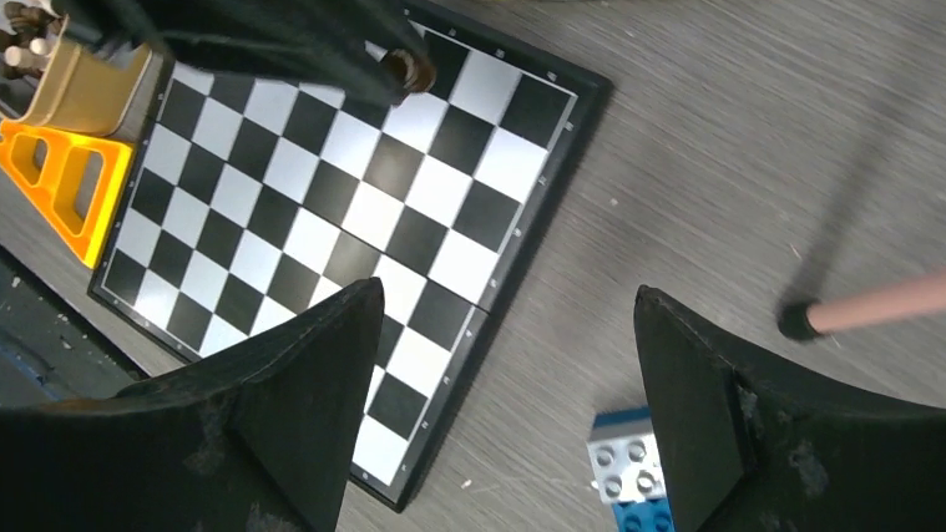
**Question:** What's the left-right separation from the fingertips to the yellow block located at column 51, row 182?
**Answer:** 340 mm to the left

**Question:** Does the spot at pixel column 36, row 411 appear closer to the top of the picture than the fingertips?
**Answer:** no

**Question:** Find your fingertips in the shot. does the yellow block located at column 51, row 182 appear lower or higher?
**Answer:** higher

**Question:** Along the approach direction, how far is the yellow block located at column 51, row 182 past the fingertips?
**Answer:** 197 mm

